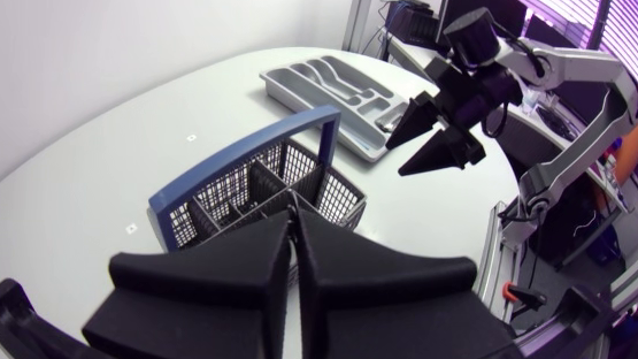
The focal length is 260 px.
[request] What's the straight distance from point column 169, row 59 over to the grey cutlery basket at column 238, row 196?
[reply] 52 centimeters
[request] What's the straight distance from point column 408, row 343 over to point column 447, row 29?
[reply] 36 centimeters
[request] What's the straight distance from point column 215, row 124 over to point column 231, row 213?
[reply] 26 centimeters
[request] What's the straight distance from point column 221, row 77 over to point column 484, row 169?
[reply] 78 centimeters
